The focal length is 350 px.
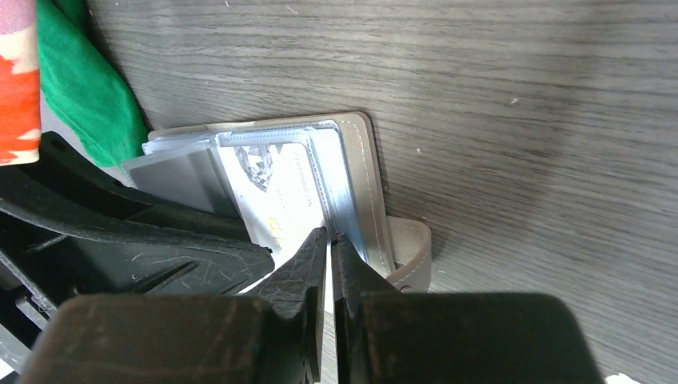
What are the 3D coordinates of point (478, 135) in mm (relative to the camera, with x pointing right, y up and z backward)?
(42, 18, -101)

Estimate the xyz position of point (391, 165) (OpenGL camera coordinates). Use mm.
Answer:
(20, 11, -124)

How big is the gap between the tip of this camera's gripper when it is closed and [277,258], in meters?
0.040

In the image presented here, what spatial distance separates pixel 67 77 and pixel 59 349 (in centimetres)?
24.6

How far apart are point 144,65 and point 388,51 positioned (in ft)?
0.515

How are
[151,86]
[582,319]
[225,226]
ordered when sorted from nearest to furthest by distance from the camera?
1. [582,319]
2. [225,226]
3. [151,86]

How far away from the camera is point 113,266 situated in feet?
0.489

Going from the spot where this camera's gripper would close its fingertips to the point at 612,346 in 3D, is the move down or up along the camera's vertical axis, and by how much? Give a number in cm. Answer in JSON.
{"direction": "down", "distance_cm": 2.8}

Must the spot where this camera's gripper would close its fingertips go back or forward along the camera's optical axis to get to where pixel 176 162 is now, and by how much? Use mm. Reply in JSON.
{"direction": "forward", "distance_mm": 31}

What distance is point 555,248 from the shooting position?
102 mm

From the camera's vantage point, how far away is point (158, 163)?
182mm

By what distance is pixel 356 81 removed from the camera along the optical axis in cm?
11.7

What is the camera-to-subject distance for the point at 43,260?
13.2 centimetres

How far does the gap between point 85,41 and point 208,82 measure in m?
0.101

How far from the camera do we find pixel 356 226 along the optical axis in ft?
0.455

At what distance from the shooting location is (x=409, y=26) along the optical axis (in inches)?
3.88

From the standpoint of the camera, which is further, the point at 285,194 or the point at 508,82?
the point at 285,194

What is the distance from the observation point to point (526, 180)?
0.098 meters

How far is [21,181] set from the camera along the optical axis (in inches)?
4.98

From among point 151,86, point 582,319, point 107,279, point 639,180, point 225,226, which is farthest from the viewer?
point 151,86

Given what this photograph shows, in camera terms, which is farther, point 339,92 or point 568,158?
point 339,92

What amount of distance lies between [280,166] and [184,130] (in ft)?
0.285

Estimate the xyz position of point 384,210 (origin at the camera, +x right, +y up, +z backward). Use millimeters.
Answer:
(19, -5, -135)

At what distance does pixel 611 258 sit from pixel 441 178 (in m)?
0.051

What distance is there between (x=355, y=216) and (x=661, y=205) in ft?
0.294

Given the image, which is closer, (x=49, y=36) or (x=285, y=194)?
(x=285, y=194)

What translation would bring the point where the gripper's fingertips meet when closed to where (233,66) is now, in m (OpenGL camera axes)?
(-0.041, 0.075, -0.002)
